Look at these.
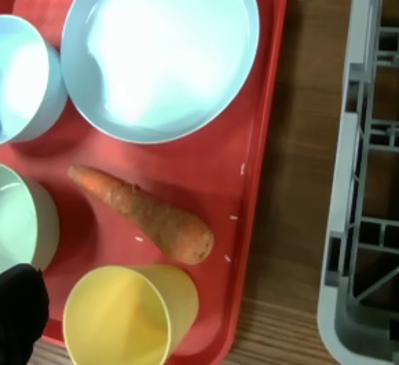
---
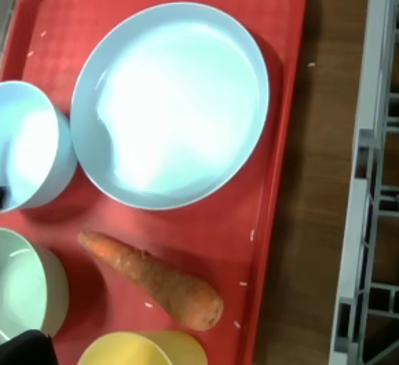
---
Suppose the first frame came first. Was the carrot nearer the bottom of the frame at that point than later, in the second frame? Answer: no
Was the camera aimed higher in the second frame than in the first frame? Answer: yes
